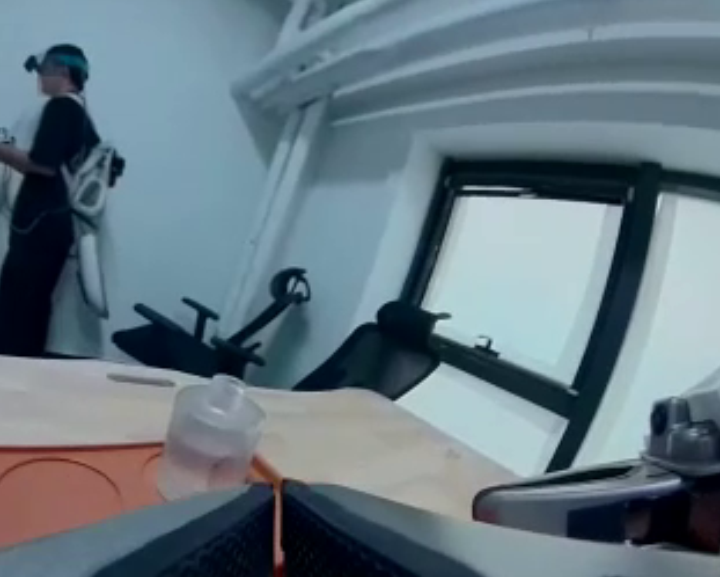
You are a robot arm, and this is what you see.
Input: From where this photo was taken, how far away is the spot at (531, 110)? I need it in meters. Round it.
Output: 1.3 m
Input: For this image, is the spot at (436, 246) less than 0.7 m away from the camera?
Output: no
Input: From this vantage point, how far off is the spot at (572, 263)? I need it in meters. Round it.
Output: 1.4 m
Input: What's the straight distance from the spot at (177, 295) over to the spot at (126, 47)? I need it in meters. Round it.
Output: 1.5 m
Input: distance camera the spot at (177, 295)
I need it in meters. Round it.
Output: 1.9 m
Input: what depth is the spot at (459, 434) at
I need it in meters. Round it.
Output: 1.4 m
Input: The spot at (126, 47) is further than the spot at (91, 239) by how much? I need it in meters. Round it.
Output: 0.2 m
